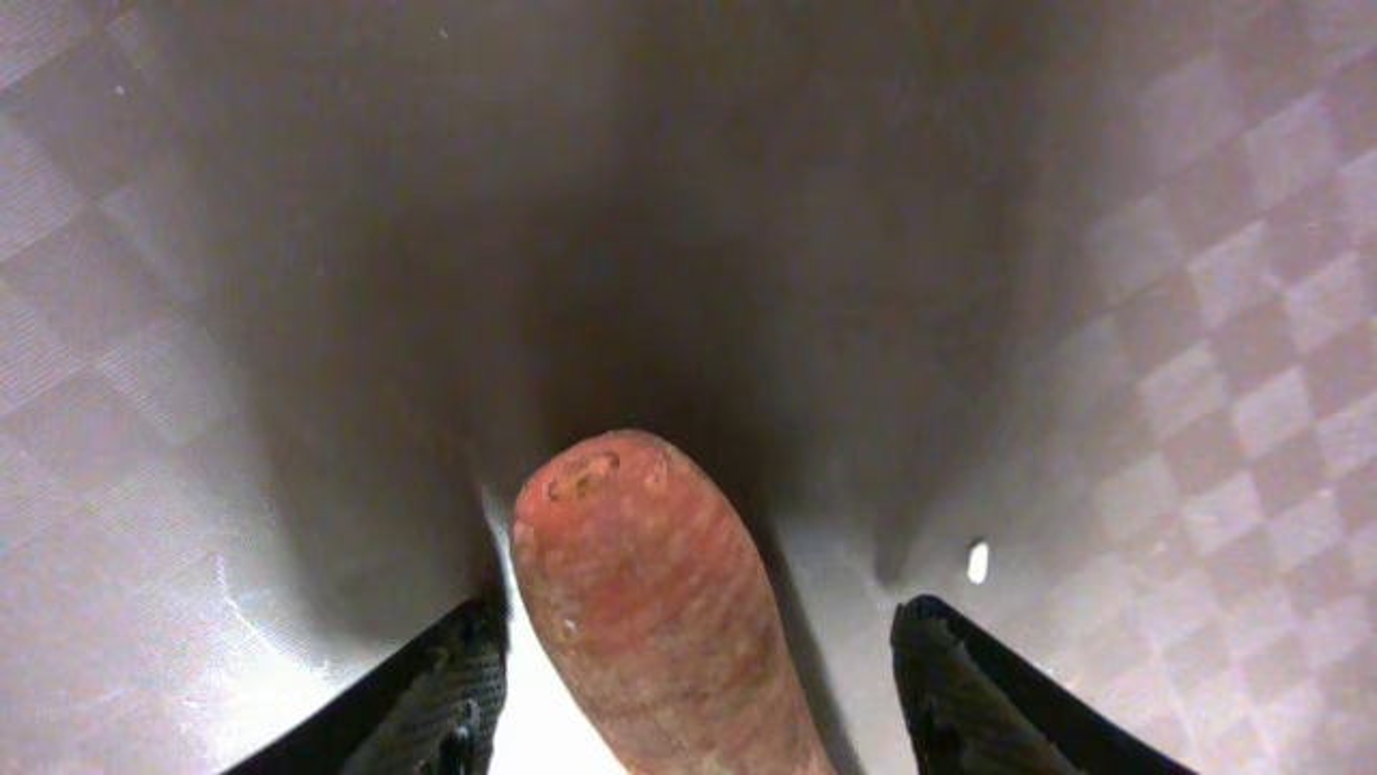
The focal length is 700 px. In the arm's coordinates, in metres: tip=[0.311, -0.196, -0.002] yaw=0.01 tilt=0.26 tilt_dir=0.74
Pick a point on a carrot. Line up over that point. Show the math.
Carrot: pixel (642, 582)
Spot straight below the gripper: (686, 635)
Gap right in the image ~ -0.009 m
Gap up in the image ~ 0.020 m
Image right, in the arm's axes = (cos(yaw), sin(yaw)) = (cos(0.01), sin(0.01)) = (1.000, 0.010)
Image up, in the arm's axes = (-sin(yaw), cos(yaw)) = (-0.010, 1.000)
Move = gap right * image right + gap up * image up = -0.009 * (1.000, 0.010) + 0.020 * (-0.010, 1.000) = (-0.009, 0.020) m
Goal = tip + move = (0.311, -0.196) + (-0.009, 0.020) = (0.302, -0.176) m
Distance to move = sqrt((-0.009)**2 + 0.020**2) = 0.022 m
Lined up already (within 0.02 m)? 0.022 >= 0.02, so no
